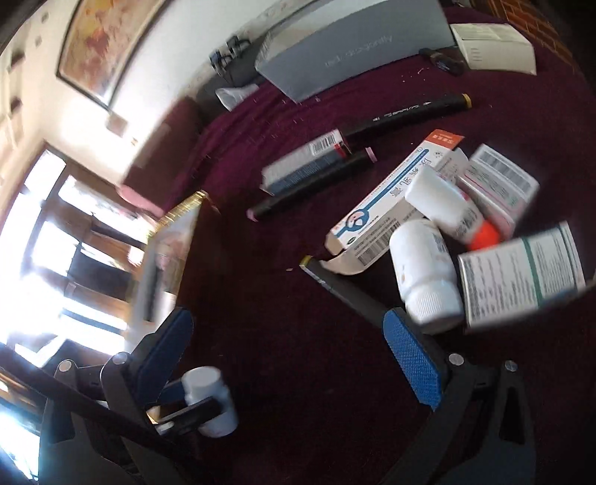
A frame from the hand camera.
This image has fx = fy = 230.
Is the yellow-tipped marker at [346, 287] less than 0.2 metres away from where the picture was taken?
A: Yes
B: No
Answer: A
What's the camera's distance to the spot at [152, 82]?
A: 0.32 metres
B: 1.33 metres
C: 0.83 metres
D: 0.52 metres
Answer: B
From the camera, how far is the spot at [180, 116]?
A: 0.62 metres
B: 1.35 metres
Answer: B
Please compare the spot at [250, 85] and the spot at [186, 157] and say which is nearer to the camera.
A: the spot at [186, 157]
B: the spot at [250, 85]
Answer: B
